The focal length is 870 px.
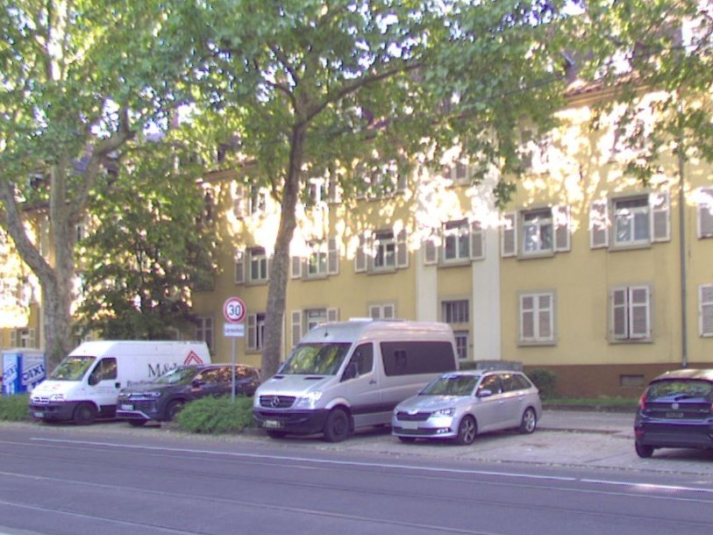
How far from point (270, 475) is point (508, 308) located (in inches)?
799

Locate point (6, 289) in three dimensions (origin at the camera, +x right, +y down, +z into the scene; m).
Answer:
(-20.37, 1.31, 51.11)

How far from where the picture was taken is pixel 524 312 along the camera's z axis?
99.9 feet

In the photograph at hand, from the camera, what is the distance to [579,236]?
29470 mm

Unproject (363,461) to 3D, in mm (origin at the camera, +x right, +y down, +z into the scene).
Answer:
(122, 3142, 14378)

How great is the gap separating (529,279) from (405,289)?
17.2 ft

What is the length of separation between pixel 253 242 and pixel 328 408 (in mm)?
21948

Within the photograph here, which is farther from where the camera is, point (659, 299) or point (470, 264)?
point (470, 264)

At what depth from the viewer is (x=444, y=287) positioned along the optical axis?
1281 inches

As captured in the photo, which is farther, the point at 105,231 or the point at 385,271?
the point at 105,231

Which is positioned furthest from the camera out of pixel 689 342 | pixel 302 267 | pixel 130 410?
pixel 302 267

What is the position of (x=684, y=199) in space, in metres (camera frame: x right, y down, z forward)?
(10.16, -2.03, 27.35)

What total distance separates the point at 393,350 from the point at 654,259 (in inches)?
468

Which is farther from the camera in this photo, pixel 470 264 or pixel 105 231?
pixel 105 231

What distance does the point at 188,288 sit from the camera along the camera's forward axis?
37834 mm

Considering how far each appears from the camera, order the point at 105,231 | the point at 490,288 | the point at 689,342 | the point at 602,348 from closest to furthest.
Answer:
the point at 689,342, the point at 602,348, the point at 490,288, the point at 105,231

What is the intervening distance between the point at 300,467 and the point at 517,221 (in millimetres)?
19730

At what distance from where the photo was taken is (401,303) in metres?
33.8

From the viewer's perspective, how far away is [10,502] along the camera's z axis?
9.43 m

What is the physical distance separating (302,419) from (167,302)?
85.3 ft

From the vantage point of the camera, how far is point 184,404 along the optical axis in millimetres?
21776

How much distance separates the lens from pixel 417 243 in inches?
1317

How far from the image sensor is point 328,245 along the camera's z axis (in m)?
36.4
